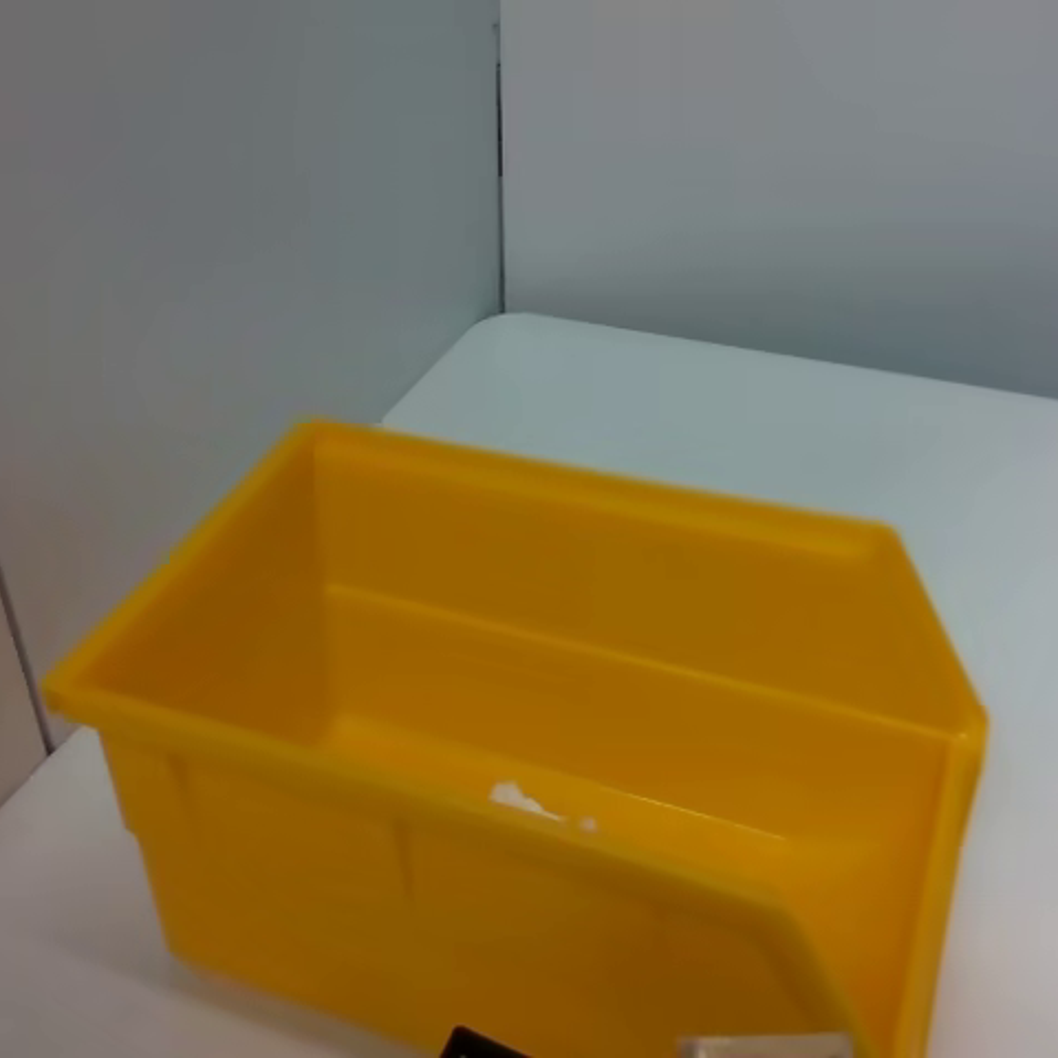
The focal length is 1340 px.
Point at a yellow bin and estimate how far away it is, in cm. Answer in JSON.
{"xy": [519, 880], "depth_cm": 30.5}
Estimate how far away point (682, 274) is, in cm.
75.8
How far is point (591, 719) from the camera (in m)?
0.437
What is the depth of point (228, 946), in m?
0.385
